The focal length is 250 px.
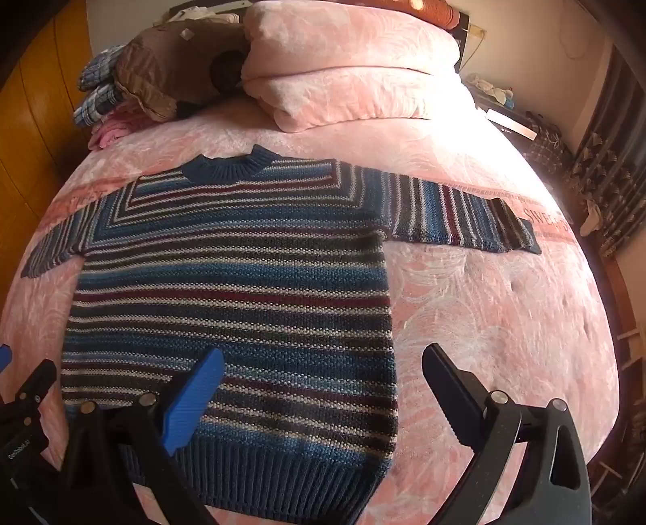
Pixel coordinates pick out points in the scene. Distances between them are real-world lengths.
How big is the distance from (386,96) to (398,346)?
58.0 cm

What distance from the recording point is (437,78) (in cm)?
52.4

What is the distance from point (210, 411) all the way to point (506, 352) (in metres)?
0.386

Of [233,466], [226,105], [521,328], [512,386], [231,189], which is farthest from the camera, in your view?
[226,105]

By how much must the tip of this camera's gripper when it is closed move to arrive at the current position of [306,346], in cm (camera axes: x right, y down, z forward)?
(-1.9, 4.3, 13.5)

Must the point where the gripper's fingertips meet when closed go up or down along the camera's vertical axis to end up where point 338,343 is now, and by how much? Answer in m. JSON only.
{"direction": "down", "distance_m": 0.040}

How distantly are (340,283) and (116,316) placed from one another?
322 millimetres

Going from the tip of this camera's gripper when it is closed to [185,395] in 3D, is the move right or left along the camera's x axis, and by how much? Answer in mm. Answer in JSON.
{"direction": "left", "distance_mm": 50}

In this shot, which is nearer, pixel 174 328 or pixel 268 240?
pixel 174 328

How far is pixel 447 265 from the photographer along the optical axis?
337mm

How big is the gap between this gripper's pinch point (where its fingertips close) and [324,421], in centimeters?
14.8

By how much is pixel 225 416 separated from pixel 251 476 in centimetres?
7.3

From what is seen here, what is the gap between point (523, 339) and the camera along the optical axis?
0.278 meters

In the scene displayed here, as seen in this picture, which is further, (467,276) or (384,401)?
(467,276)

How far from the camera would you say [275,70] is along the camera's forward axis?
425 millimetres

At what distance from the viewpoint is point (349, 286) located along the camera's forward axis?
30.2 centimetres

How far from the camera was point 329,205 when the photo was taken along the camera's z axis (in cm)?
36.7

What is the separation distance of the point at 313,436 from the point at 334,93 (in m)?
0.619

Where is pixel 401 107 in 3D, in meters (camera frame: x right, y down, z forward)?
(0.210, -0.450, 0.534)

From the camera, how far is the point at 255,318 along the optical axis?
0.910 feet

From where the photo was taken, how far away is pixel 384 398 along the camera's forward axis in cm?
23.2

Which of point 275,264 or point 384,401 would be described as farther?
point 275,264

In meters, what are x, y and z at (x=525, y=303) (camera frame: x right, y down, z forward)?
(0.336, 0.048, 0.310)

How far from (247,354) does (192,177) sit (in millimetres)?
352

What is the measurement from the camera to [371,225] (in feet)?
1.097

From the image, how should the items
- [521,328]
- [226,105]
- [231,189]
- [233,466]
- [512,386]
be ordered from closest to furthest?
[233,466] → [512,386] → [521,328] → [231,189] → [226,105]

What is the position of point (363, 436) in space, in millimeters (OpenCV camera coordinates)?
(42, 168, 215)
